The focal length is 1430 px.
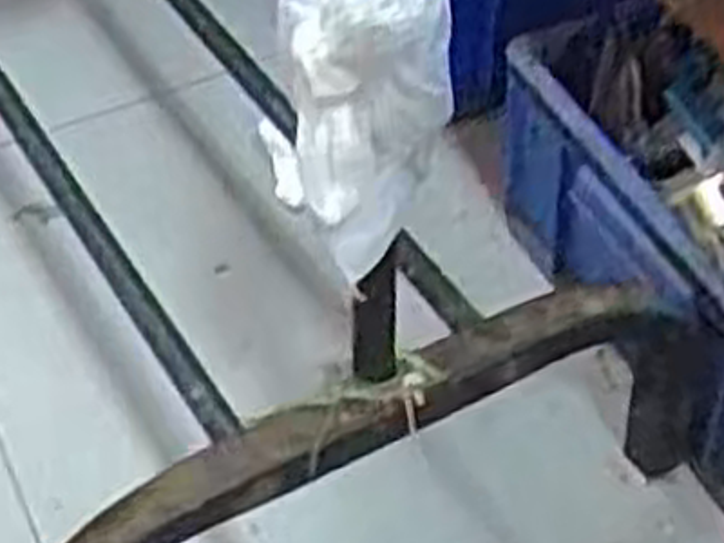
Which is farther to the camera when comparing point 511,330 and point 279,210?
point 279,210

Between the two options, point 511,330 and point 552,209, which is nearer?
point 511,330

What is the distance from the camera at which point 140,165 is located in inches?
40.29

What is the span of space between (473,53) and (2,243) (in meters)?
0.356

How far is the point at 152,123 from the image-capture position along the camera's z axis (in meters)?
1.057

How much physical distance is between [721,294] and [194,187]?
41.7cm

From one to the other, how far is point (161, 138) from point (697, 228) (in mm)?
454

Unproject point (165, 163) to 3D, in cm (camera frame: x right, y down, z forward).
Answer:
(-14.2, -7.8, 102.8)

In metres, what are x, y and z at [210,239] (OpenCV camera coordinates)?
(-0.100, -0.021, 0.944)

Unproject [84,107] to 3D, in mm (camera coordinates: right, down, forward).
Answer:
(-214, -126, 1091)

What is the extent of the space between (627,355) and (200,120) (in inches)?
17.31

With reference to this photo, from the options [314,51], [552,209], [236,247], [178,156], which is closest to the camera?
[314,51]

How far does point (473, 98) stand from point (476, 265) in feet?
0.404

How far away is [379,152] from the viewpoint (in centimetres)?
49.4

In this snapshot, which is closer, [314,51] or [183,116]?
[314,51]

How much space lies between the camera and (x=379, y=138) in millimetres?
484

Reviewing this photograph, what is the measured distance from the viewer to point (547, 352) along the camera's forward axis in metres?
0.673

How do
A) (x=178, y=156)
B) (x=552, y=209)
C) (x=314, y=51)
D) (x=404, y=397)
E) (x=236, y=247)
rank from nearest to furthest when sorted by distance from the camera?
1. (x=314, y=51)
2. (x=404, y=397)
3. (x=552, y=209)
4. (x=236, y=247)
5. (x=178, y=156)

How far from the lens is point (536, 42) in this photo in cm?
87.6

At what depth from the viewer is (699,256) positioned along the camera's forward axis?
0.731 meters

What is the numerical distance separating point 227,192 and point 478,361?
380mm

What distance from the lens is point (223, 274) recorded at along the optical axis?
920 millimetres

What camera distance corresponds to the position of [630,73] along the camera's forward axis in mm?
848
